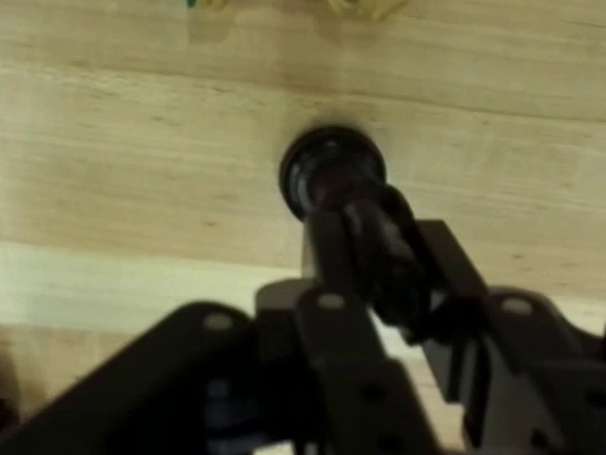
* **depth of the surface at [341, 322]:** 12.4 cm
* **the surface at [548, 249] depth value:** 24.0 cm
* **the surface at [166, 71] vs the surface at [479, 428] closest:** The surface at [479, 428]
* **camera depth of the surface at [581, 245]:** 24.1 cm
